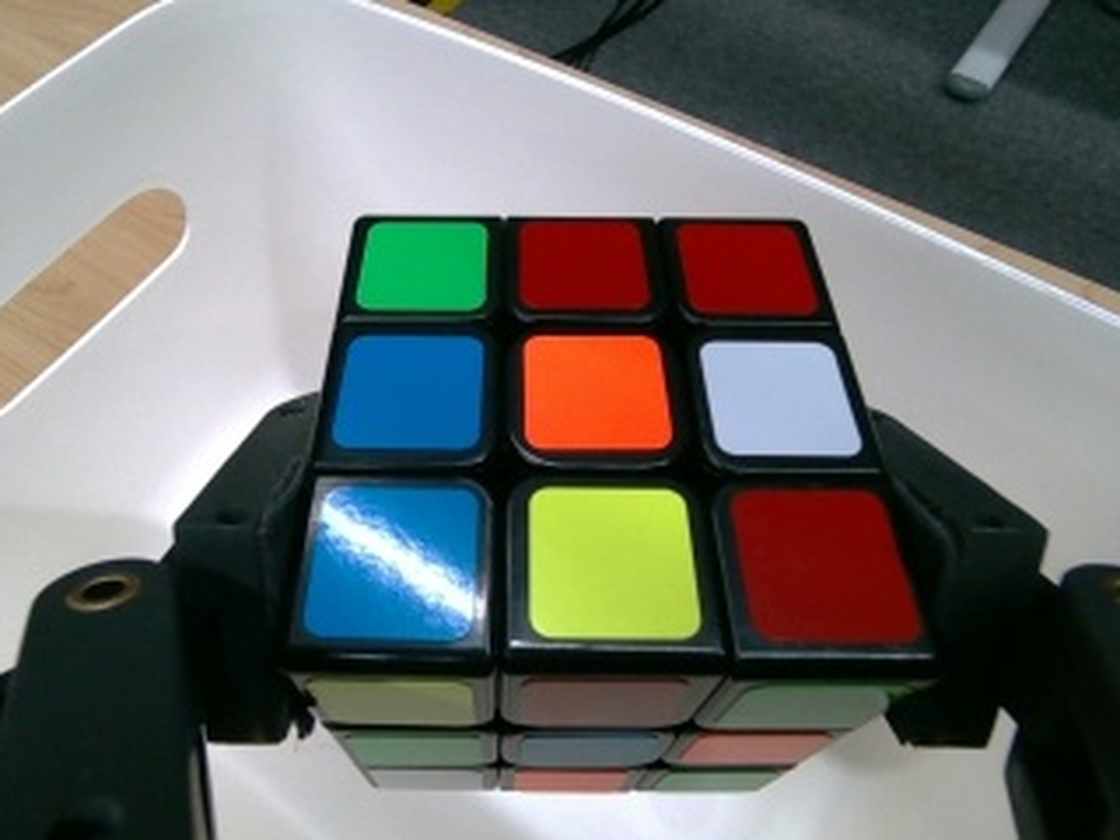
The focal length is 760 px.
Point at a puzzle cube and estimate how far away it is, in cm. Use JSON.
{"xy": [593, 435], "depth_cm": 8.4}
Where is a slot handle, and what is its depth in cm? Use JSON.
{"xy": [57, 302], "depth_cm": 33.2}
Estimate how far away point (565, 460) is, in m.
0.08
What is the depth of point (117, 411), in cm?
23.5
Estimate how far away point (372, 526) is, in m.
0.08
